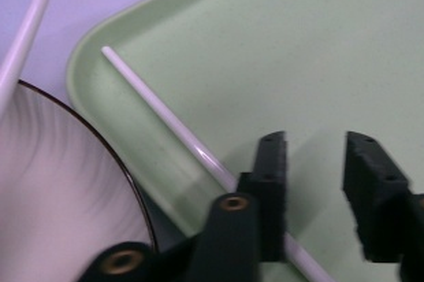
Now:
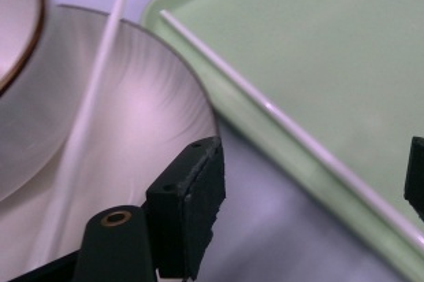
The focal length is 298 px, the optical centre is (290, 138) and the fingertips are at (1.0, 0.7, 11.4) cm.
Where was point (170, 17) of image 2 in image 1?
[114, 55]
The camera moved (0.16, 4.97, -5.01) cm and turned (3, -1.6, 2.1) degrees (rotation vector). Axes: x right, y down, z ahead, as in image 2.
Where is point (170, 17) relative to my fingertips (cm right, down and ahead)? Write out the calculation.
Same point in image 1: (114, 55)
Lens distortion: small
With the camera's turn undone = (114, 55) rotated by (-3, 1.6, -2.1) degrees = (125, 79)
Parallax in y = 79 - 17 = 62 px
Pixels from centre = 79 - 138 = -59 px
Depth = (focal length * move down - pixels from centre * move ahead) / parallax = (298 * 4.97 - (-59) * (-5.01)) / 62 = (1481.06 - 295.59) / 62 = 1185.47 / 62 = 19.1 cm
Right of the camera = (x - centre x) * depth / focal length = (170 - 290) * 19.1 / 298 = -7.7 cm
Down from the camera = (y - centre y) * depth / focal length = (17 - 138) * 19.1 / 298 = -7.8 cm
Offset = (right, down, depth) - fingertips = (-7.7, -7.8, 19.1) - (1.0, 0.7, 11.4) = (-8.7, -8.5, 7.7) cm
Is that point where the fingertips would close? no
